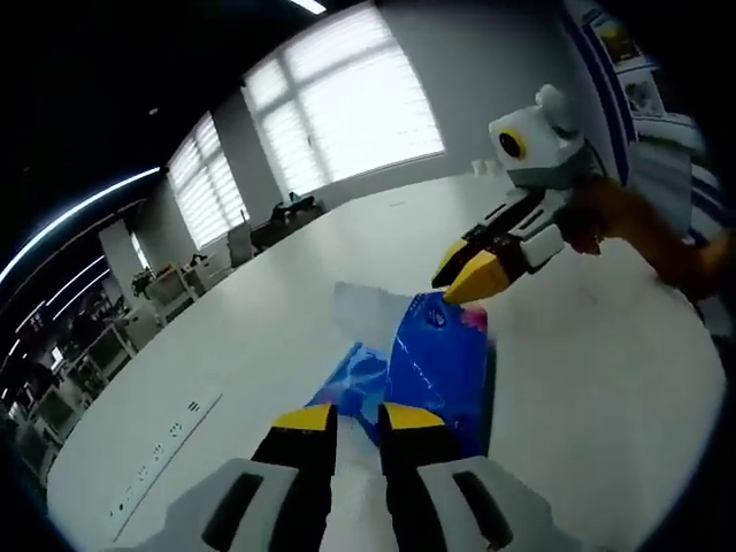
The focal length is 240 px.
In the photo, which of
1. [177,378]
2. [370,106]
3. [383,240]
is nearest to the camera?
[177,378]

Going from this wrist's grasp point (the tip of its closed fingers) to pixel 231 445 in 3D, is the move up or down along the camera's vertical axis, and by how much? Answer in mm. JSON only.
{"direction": "down", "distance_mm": 98}

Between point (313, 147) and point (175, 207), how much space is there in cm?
376.8

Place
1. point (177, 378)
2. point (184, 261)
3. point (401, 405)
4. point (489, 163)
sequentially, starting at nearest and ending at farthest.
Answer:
point (401, 405), point (177, 378), point (489, 163), point (184, 261)

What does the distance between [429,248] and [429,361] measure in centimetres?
32.7

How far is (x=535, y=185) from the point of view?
6.22 inches

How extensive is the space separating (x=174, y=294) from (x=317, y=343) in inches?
113.83

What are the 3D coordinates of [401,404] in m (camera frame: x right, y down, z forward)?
(0.019, 0.057, 0.112)

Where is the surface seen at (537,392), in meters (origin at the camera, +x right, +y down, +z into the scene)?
(0.126, 0.074, 0.133)

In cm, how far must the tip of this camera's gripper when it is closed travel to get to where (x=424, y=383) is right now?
3.5

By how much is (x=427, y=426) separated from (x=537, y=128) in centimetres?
20.6

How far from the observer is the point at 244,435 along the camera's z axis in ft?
0.601

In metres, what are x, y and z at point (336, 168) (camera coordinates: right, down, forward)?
(-0.288, -1.245, 2.260)

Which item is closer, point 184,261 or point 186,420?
point 186,420

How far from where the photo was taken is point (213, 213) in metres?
3.447

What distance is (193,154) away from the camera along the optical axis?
9.733ft

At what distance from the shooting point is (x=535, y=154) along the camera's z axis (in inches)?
5.12

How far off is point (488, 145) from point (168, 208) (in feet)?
18.557

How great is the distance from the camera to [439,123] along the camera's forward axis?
157.0 centimetres

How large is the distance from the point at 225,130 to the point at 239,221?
1.455m

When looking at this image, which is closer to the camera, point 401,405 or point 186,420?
point 401,405

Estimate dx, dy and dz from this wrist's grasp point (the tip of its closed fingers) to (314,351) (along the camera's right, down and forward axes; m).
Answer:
(-0.056, 0.020, 0.149)

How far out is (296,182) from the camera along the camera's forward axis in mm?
2548

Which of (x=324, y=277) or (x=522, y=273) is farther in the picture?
(x=324, y=277)

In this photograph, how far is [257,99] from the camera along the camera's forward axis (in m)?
2.099

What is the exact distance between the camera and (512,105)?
1.200m

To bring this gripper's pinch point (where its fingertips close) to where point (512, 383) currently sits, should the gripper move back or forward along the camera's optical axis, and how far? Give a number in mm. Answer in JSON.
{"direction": "forward", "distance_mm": 27}
